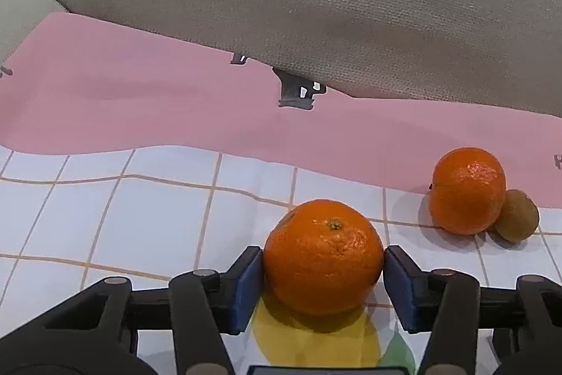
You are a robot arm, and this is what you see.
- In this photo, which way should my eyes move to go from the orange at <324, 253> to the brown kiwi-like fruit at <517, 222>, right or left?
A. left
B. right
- B
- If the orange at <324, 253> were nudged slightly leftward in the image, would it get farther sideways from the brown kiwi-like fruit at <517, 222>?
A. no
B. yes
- B
